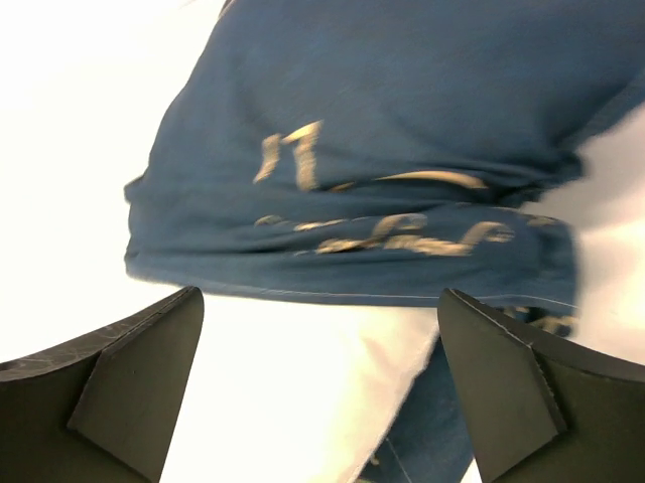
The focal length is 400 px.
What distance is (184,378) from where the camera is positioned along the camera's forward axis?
0.431 ft

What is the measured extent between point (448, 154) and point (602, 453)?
0.135m

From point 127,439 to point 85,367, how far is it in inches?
1.08

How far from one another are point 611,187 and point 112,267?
1.852 ft

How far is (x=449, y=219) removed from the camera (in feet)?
0.577

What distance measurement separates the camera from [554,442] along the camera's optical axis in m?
0.073

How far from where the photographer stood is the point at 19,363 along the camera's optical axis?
0.258 feet

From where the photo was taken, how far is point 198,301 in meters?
0.147

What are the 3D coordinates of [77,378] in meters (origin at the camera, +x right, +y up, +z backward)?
(-0.047, -0.026, -0.075)

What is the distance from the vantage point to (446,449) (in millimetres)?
301

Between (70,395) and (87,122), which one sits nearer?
(70,395)

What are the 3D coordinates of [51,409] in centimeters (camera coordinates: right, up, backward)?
(-4.7, -2.9, -6.8)

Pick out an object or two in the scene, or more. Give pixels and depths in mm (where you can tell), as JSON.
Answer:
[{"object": "pillowcase", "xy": [383, 162], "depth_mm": 180}, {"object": "pillow", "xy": [323, 270]}]

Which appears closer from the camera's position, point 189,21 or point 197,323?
point 197,323

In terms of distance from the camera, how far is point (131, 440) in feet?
0.312

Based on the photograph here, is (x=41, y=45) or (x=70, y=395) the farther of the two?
(x=41, y=45)

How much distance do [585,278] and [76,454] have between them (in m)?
0.344

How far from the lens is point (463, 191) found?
0.181 metres
